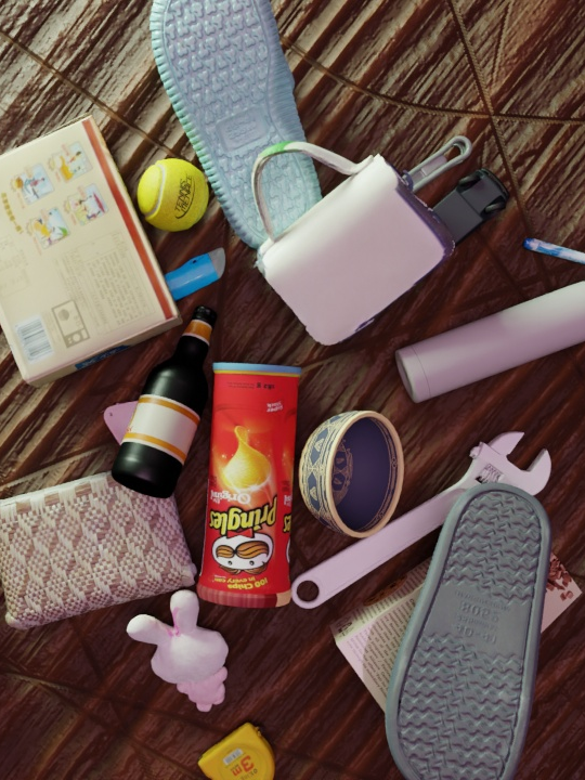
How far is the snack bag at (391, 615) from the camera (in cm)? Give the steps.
Opposite edges: (348, 663), (559, 558)
Physical span parallel to the image plane ≈ 21.5 cm
Span in pixels = √((559 - 348)² + (663 - 558)²) = 236 px
Focal length ≈ 990 px
Distance from the camera = focal length · physical span / span in pixels = 990 · 21.5 / 236 = 90.2 cm
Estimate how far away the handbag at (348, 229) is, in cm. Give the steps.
Opposite edges: (257, 249), (453, 248)
Physical span parallel to the image plane ≈ 17.4 cm
Span in pixels = √((453 - 257)² + (249 - 248)²) = 196 px
Distance from the camera = focal length · physical span / span in pixels = 990 · 17.4 / 196 = 87.9 cm
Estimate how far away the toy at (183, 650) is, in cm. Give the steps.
Opposite edges: (144, 614), (207, 711)
Physical span parallel to the image plane ≈ 10.9 cm
Span in pixels = √((207 - 144)² + (711 - 614)²) = 116 px
Distance from the camera = focal length · physical span / span in pixels = 990 · 10.9 / 116 = 93.0 cm
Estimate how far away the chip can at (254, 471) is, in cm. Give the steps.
Opposite edges: (256, 364), (242, 607)
Physical span parallel to the image plane ≈ 22.2 cm
Span in pixels = √((256 - 242)² + (607 - 364)²) = 243 px
Distance from the camera = focal length · physical span / span in pixels = 990 · 22.2 / 243 = 90.4 cm
